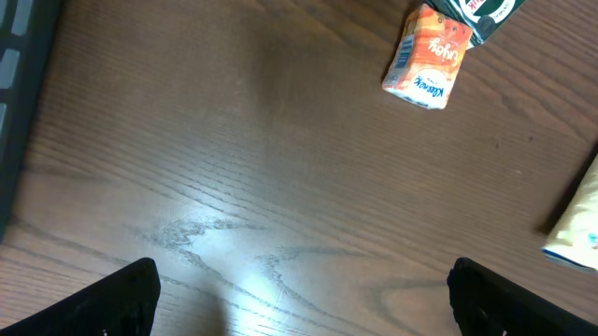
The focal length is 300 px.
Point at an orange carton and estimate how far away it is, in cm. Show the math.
Position in the image: (434, 40)
Edge pixels: (399, 46), (459, 68)
Apparent size = √((459 − 399)² + (68 − 46)²) = 64 px
Actual size ≈ 5.3 cm
Distance = focal length × actual size / apparent size = 300 × 5.3 / 64 = 24.8 cm
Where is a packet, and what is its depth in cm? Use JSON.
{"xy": [484, 14], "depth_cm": 25.4}
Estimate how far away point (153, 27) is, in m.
0.246
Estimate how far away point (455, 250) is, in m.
0.318
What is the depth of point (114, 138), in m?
0.252
